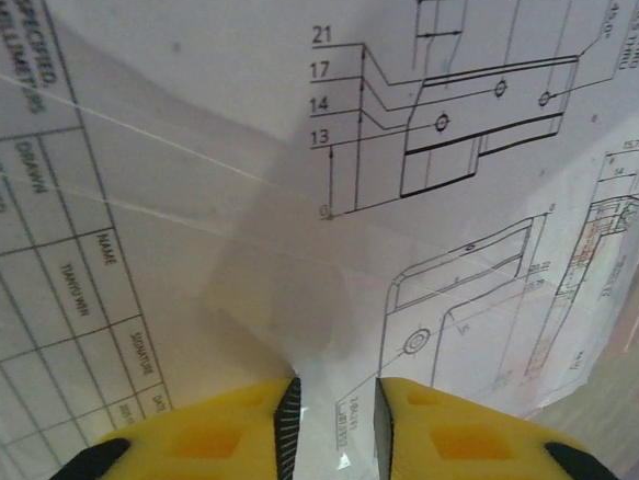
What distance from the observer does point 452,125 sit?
0.079 m

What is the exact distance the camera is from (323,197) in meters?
0.072

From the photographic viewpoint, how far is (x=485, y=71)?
7.6 centimetres

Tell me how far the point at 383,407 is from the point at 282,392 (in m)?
0.020

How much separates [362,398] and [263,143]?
75 millimetres

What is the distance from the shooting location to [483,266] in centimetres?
10.9

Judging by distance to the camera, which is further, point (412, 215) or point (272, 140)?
point (412, 215)

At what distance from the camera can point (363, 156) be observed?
7.2 cm

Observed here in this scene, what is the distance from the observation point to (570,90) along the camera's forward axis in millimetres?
91

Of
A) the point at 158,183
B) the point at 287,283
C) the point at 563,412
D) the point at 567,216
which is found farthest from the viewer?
the point at 563,412

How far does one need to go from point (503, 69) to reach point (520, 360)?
0.348ft

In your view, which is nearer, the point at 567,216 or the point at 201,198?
the point at 201,198

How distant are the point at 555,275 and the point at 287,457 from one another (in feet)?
0.321

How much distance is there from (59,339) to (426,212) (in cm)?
6.7

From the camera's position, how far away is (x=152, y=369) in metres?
0.073

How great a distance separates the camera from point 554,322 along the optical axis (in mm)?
147

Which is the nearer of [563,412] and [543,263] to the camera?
[543,263]

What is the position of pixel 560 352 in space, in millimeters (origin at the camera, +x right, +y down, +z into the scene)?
(92, 43, 162)

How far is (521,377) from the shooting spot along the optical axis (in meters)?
0.153

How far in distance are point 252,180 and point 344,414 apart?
0.072m

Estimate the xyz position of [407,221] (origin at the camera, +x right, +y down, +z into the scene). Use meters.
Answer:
(0.018, -0.004, 0.086)

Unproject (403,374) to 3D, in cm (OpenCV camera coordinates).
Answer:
(2.3, 3.6, 11.5)

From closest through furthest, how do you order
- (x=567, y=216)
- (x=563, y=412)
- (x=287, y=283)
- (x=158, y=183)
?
(x=158, y=183) → (x=287, y=283) → (x=567, y=216) → (x=563, y=412)
